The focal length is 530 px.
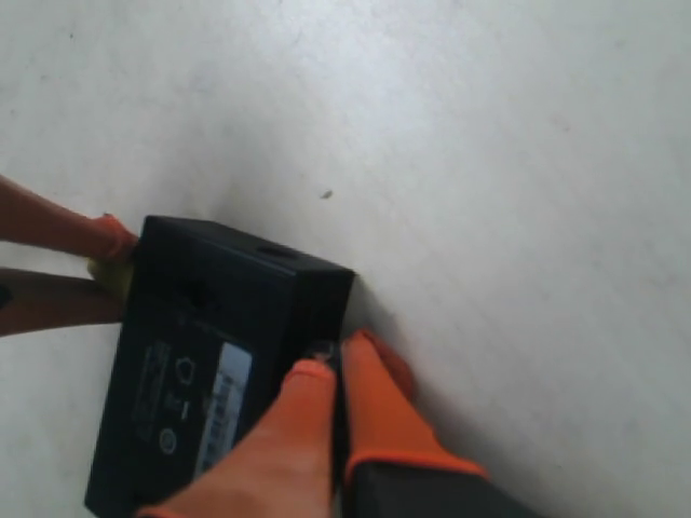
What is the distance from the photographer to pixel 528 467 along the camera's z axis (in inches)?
3.97

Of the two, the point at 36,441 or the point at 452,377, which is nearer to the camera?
the point at 452,377

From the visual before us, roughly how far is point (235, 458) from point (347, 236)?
6.4 cm

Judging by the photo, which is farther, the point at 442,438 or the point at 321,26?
the point at 321,26

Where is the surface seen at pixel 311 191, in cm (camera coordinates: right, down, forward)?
(-0.8, -1.1, 13.3)

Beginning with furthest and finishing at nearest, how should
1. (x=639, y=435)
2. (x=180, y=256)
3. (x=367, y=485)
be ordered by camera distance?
(x=180, y=256) → (x=639, y=435) → (x=367, y=485)

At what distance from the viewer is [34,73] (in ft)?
0.709

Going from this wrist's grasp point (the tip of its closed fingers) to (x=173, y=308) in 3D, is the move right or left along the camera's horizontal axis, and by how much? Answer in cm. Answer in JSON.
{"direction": "left", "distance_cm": 3.7}

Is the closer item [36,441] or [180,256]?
[180,256]

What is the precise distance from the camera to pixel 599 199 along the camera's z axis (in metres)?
0.096

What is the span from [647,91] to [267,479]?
87mm

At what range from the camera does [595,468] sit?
9.4 centimetres

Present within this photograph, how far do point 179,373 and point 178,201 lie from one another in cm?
6.2

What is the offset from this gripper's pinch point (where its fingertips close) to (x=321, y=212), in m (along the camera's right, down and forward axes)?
(-0.005, -0.038, 0.011)

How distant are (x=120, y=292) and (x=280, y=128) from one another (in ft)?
0.208

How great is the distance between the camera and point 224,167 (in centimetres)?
15.1

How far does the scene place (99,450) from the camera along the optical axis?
0.424ft

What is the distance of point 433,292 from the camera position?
11.3cm

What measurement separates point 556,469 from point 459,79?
7.8cm

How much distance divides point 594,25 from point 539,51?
0.033 feet

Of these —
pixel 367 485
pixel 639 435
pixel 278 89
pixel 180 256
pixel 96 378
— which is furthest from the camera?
pixel 96 378

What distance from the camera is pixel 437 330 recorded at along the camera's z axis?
0.368 feet

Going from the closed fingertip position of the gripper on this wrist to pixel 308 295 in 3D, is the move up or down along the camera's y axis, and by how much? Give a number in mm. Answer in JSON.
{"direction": "up", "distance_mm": 20}

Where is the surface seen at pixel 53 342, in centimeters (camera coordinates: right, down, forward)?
(-10.6, 3.9, 19.7)

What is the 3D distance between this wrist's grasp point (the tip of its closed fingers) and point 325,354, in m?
0.016

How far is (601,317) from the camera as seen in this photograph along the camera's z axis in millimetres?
95

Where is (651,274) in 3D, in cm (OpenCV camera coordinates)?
(5.2, 0.7, 9.1)
